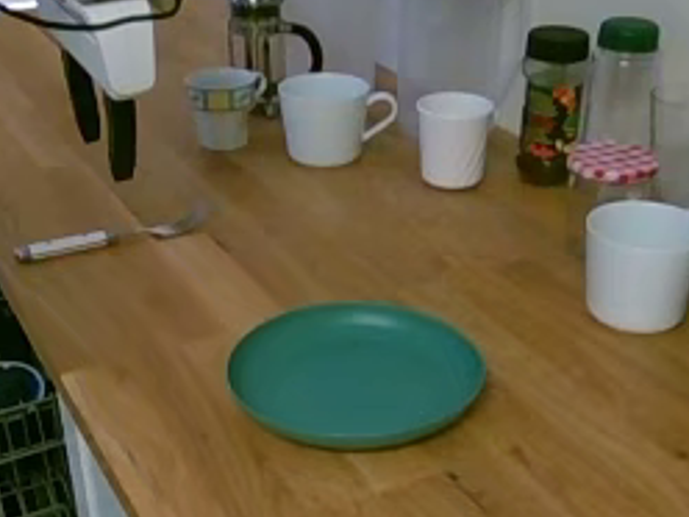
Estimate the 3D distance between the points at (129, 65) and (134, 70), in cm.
0.6
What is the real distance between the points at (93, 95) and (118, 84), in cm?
15.7
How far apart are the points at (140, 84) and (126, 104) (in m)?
0.051
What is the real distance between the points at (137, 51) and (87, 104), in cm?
17.0
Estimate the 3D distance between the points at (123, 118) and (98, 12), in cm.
10.8
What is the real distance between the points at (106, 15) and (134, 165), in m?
0.157
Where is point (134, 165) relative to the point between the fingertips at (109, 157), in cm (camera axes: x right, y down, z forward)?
3.1, 1.6, -3.8
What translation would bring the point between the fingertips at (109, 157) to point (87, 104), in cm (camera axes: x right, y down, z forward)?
-2.1, -4.9, 0.3
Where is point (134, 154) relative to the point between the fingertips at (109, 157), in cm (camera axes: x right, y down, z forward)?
3.3, 0.8, -4.7
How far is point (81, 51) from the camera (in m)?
0.896
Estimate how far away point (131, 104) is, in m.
0.907
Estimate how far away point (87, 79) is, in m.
0.980
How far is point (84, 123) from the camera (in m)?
1.003
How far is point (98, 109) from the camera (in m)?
1.002
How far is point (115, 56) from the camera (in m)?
0.836
